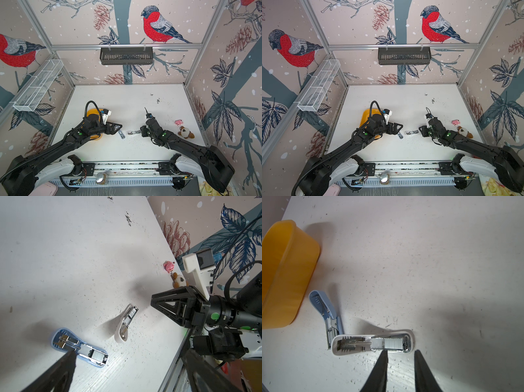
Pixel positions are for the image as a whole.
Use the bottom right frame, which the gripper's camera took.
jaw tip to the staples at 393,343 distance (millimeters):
62
